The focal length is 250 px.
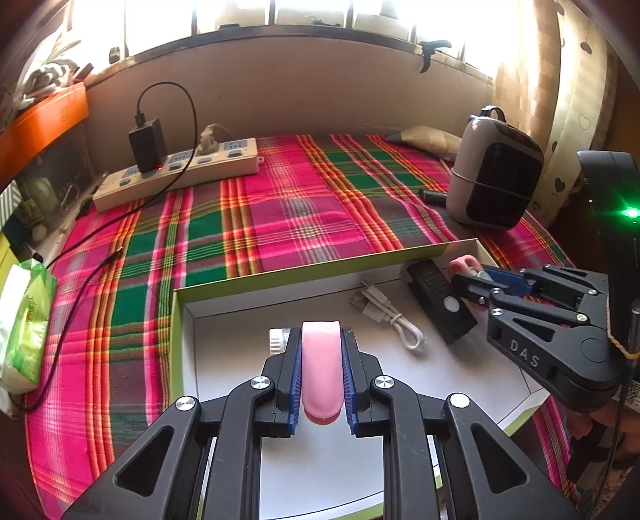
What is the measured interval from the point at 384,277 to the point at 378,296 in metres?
0.025

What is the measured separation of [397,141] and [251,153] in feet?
0.921

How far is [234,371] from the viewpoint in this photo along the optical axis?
139mm

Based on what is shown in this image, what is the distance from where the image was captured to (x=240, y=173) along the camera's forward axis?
0.938 ft

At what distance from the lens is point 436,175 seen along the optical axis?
338mm

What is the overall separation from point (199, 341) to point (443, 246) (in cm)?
19.5

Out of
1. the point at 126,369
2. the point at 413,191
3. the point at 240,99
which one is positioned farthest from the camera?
the point at 240,99

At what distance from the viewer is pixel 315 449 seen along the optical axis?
4.47 inches

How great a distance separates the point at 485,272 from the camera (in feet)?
0.519

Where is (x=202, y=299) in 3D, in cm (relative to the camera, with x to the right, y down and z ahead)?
(-7.6, 1.7, 14.6)

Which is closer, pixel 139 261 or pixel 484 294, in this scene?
pixel 484 294

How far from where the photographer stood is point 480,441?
0.047 meters

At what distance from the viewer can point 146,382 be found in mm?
126

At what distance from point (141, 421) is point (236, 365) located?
8.4 centimetres

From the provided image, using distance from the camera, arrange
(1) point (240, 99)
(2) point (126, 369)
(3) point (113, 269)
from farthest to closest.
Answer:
(1) point (240, 99), (3) point (113, 269), (2) point (126, 369)

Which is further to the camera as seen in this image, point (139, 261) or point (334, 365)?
point (139, 261)

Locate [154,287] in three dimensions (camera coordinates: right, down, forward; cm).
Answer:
(-14.0, 1.3, 17.5)

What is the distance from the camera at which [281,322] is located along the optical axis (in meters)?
0.164

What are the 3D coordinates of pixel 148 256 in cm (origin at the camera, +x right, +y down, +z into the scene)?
(-16.5, -1.5, 19.6)

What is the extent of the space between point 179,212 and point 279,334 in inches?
8.00

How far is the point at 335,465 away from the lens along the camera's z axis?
0.108 m

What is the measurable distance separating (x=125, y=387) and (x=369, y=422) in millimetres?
167

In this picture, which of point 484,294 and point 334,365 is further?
point 484,294
